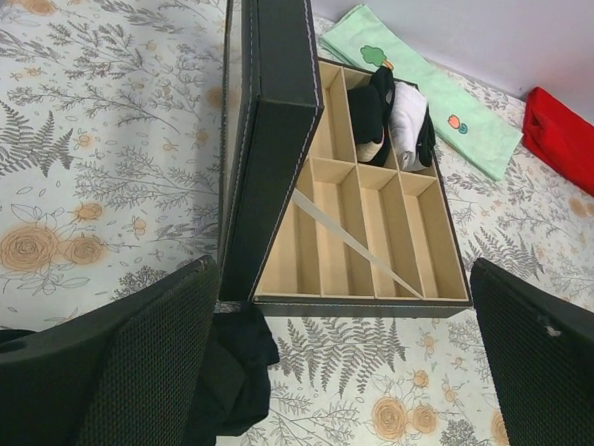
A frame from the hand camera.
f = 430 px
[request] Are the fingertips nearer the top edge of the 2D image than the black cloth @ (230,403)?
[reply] yes
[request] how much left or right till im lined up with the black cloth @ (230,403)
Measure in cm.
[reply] left 9 centimeters
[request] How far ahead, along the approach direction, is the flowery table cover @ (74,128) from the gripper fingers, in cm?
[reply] 26 centimeters
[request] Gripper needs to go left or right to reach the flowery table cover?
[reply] left
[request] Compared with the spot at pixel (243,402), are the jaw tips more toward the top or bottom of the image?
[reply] top
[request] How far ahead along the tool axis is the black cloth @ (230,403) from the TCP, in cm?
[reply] 1 centimeter
